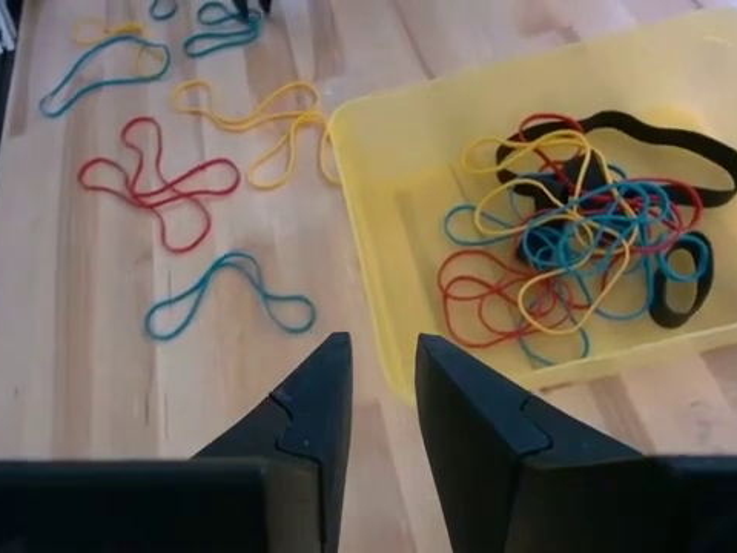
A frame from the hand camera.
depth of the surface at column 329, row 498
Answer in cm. 6.6 centimetres.
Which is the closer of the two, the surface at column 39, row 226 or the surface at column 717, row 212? The surface at column 717, row 212, it seems.
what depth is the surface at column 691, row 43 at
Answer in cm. 31.3 centimetres from the camera.
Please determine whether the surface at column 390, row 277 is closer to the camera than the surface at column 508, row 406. no
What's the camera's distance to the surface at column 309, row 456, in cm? The depth is 5.8 centimetres.
